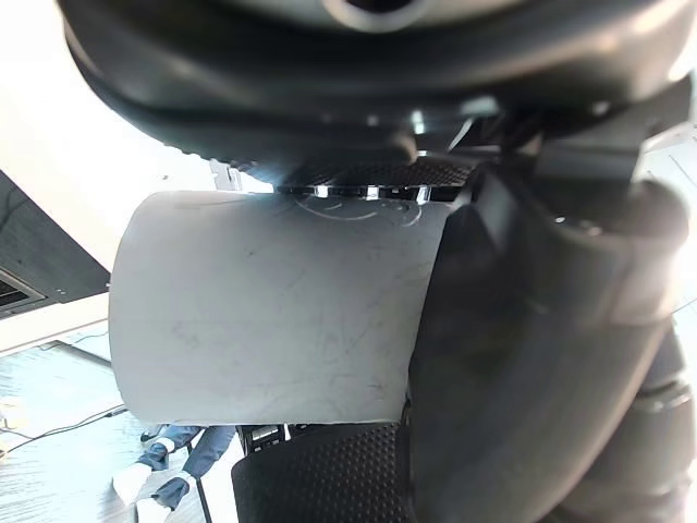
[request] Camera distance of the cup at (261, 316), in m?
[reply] 0.075 metres
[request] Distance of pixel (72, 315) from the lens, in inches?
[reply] 19.8 inches
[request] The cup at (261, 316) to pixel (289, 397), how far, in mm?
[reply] 21 millimetres
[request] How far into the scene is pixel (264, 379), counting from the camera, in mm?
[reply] 77 millimetres
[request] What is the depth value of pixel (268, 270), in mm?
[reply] 77 millimetres
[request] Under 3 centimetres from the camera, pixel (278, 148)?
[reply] no
